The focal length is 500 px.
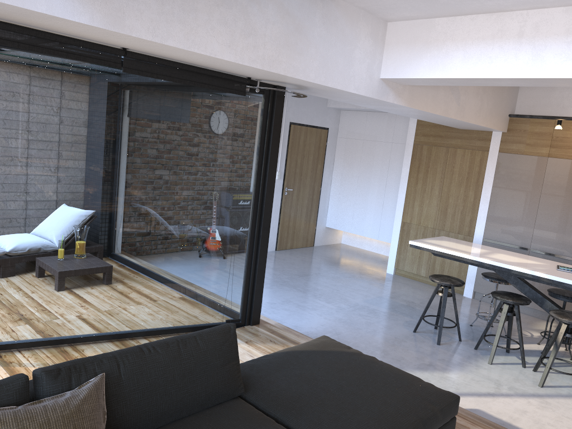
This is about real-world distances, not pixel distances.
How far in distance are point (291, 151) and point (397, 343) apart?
13.5ft

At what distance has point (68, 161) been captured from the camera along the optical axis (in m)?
3.39

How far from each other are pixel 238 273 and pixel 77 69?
198 centimetres

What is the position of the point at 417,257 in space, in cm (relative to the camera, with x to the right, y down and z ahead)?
(194, 53, 729)

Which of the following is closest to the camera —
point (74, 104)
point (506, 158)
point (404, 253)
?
point (74, 104)

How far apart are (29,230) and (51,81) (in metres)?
1.01

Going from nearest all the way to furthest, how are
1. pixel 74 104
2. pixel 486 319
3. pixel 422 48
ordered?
pixel 74 104 → pixel 422 48 → pixel 486 319

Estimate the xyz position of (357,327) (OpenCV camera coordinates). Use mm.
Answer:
(741, 1097, 5153)

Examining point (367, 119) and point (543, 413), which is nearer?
point (543, 413)

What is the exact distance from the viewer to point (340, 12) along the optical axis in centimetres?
361

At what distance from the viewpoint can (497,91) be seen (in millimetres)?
5908

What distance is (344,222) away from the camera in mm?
8845

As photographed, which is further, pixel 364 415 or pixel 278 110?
pixel 278 110

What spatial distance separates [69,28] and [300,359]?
2172mm

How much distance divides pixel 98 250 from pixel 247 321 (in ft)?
4.63

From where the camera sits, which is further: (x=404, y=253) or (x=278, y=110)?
(x=404, y=253)

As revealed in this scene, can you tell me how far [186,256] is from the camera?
395cm

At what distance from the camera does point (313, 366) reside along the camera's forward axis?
281 cm

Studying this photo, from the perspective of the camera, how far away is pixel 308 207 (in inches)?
341

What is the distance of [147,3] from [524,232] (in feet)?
17.7

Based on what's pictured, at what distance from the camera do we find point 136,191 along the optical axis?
12.0ft

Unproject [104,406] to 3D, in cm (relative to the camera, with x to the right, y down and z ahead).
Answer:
(-68, 69, 186)

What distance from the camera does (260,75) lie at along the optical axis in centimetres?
351
